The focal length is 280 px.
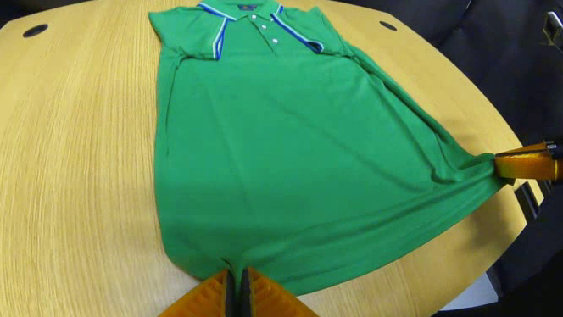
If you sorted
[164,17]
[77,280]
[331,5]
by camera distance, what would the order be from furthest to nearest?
[331,5] > [164,17] > [77,280]

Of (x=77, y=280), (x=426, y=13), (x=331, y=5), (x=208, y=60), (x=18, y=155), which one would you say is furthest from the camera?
(x=426, y=13)

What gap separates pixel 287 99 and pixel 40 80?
1.035ft

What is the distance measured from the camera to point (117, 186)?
7.31 inches

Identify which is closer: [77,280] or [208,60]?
[77,280]

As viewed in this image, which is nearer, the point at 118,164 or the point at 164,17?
the point at 118,164

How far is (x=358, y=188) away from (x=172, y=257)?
0.170 m

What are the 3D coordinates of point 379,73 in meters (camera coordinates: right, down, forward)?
(0.151, -0.145, 0.373)

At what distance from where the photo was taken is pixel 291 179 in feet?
0.751

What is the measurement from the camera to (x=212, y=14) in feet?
1.301

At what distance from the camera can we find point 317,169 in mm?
242

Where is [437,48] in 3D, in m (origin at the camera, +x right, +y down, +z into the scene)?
(0.621, -0.475, 0.838)

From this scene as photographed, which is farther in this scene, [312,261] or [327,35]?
[327,35]

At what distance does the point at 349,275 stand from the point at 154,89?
0.908 feet

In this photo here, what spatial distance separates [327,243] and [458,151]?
0.256m

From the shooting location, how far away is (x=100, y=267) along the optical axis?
0.144 meters

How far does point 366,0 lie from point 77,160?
2.772 feet

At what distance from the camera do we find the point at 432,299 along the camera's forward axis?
0.191 m

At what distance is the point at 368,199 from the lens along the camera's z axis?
235mm

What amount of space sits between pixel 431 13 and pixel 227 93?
915 millimetres

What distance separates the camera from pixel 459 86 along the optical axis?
50.8cm

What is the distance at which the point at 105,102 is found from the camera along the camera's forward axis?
0.760ft

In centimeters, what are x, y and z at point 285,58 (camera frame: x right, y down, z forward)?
(0.9, -15.3, 34.5)
